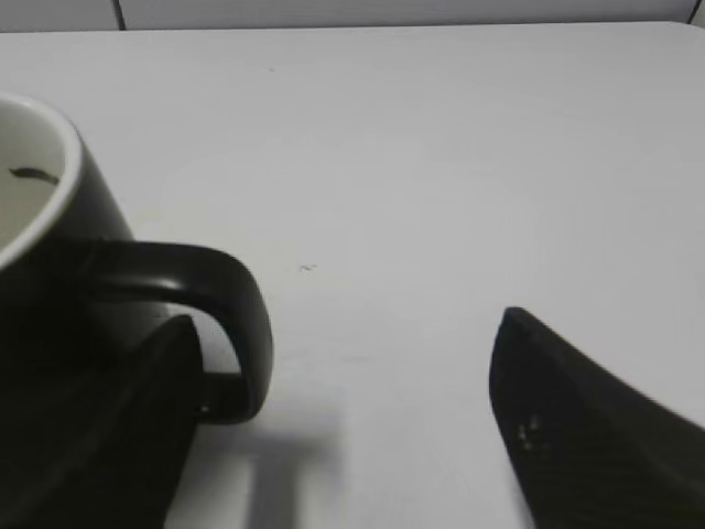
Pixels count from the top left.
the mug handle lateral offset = 27 millimetres to the left
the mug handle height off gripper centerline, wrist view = 25 millimetres up
